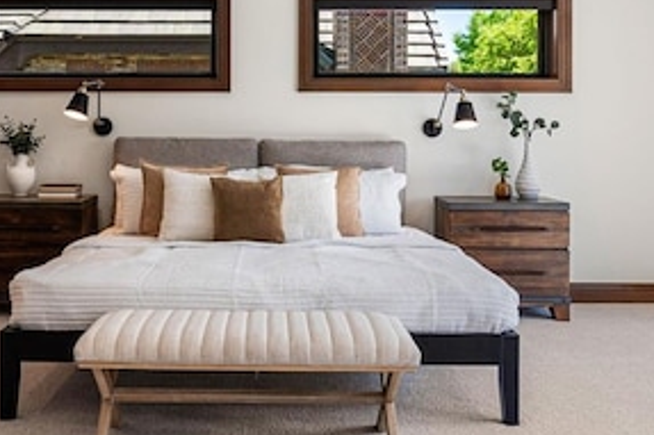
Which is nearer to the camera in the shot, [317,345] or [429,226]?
[317,345]

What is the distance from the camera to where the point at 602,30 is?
5.07 meters

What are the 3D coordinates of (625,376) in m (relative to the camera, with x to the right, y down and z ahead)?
(1.40, 0.74, 3.66)

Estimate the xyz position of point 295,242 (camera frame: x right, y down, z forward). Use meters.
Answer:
(-0.19, 0.13, 3.99)

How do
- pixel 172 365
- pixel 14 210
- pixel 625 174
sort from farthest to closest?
pixel 625 174 > pixel 14 210 > pixel 172 365

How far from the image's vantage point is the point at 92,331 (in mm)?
2481

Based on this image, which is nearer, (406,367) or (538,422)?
(406,367)

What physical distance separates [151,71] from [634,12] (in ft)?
11.2

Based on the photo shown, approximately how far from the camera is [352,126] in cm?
499

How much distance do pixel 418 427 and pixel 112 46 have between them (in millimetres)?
3428

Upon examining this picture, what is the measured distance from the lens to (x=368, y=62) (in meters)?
5.04

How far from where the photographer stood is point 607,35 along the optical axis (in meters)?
5.08

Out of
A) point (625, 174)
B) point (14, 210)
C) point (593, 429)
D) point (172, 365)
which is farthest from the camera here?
point (625, 174)

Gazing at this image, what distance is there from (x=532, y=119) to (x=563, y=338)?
159 cm

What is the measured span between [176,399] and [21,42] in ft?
11.4

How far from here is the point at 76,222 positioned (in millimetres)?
4440

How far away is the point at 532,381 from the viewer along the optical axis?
11.6 ft

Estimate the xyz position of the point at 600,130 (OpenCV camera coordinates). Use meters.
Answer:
(1.88, -0.63, 5.16)

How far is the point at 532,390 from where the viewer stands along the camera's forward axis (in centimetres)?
341

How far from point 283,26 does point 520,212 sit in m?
2.01

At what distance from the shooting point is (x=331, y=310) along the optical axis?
2.89 meters

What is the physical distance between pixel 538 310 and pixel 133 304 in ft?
9.81

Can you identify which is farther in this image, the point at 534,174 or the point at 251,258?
the point at 534,174
